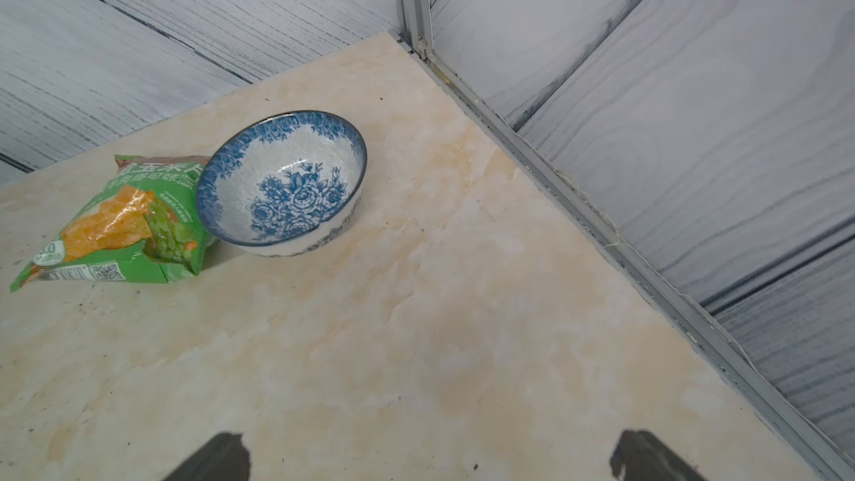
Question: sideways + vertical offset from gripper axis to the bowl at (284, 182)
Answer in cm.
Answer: It's 12.2 centimetres left and 3.0 centimetres down in the gripper's frame.

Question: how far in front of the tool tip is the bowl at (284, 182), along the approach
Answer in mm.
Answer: Still 227 millimetres.

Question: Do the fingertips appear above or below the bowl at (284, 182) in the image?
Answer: In the image, the fingertips are below the bowl at (284, 182).

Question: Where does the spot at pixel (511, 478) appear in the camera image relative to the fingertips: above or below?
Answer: The spot at pixel (511, 478) appears below the fingertips in the camera image.

